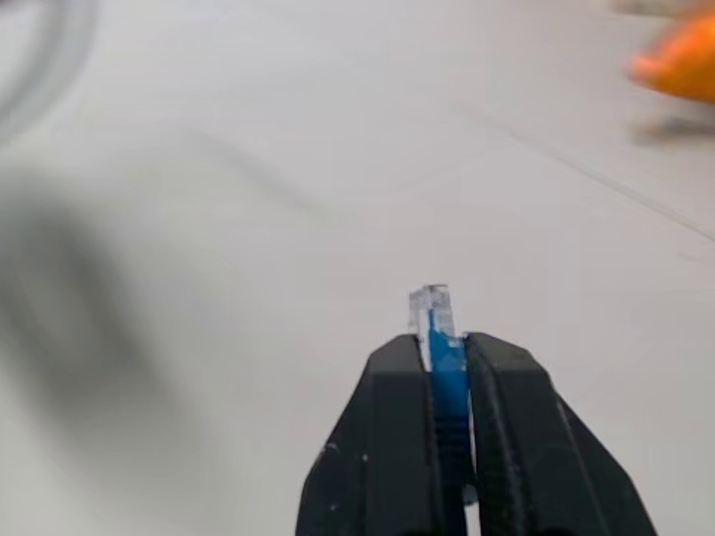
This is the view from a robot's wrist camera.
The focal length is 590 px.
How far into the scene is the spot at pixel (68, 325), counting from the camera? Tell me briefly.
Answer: Estimated at 24.7 centimeters.
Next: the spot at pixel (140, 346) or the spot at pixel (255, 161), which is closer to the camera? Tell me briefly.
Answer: The spot at pixel (140, 346).
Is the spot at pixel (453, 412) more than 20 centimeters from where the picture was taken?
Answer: No.
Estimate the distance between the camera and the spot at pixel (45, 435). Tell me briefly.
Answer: Around 21.2 centimeters.
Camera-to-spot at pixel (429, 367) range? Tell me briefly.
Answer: 9.0 centimeters, roughly.
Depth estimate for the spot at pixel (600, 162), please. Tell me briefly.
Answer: Roughly 26.9 centimeters.
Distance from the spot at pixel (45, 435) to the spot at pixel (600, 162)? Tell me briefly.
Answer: Close to 25.7 centimeters.
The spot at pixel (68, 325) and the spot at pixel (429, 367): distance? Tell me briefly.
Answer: roughly 20.5 centimeters
